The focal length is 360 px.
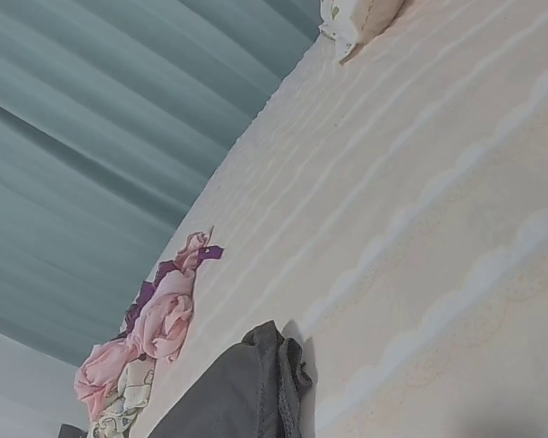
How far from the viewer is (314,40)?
4.857 feet

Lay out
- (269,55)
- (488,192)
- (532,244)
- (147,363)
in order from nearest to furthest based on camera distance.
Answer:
(532,244)
(488,192)
(147,363)
(269,55)

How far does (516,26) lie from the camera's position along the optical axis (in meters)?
0.217

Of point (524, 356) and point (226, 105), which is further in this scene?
point (226, 105)

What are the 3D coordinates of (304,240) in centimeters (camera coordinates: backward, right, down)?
(-32.3, 2.6, 1.9)

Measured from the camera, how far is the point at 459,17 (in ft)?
1.009

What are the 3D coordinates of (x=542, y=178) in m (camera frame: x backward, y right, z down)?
(-0.131, 0.114, -0.022)

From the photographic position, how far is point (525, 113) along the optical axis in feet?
0.532

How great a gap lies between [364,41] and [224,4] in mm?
1131

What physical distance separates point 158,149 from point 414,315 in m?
1.782

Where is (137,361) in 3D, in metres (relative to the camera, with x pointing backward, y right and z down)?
(-0.657, -0.263, 0.249)

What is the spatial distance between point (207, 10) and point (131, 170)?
815 millimetres

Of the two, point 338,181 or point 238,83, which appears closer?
point 338,181

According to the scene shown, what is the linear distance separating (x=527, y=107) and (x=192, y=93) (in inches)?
64.01

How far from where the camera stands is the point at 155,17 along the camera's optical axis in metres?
1.466

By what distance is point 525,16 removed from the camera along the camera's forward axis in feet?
0.699

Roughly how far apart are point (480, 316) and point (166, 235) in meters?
1.968

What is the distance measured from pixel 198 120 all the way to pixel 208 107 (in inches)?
3.11

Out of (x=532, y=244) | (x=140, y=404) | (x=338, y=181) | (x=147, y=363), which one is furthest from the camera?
(x=147, y=363)

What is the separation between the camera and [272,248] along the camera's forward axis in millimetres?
385

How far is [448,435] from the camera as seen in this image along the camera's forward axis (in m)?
0.106

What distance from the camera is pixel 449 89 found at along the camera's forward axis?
246 millimetres

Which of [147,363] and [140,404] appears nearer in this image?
[140,404]
